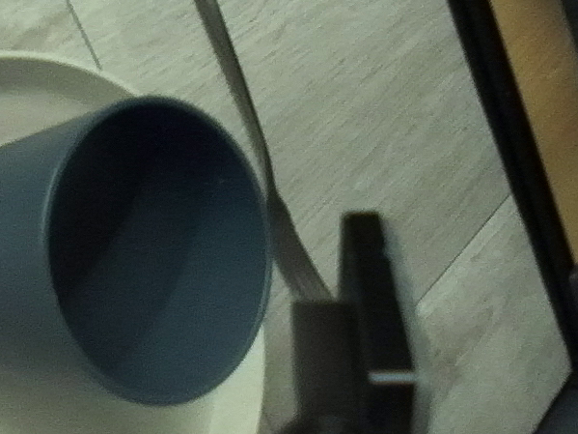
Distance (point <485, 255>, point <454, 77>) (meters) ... 0.122
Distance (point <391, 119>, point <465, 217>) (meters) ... 0.099
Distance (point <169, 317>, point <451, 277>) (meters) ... 0.366
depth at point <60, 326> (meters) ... 0.272
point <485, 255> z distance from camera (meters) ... 0.718
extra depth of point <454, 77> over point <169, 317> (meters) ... 0.354
